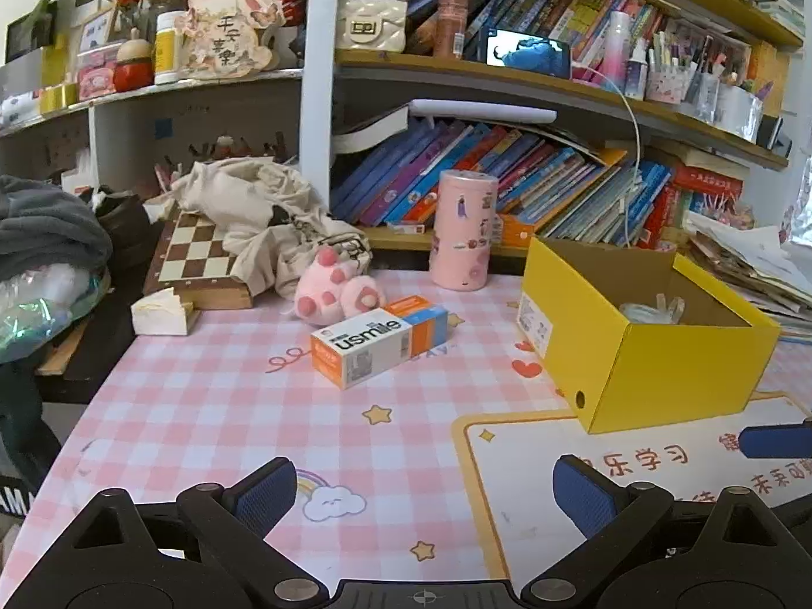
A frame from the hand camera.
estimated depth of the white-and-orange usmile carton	42.2 centimetres
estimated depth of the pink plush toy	46.9 centimetres
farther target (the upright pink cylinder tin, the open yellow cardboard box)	the upright pink cylinder tin
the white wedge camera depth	44.8 centimetres
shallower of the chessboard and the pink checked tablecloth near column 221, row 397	the pink checked tablecloth
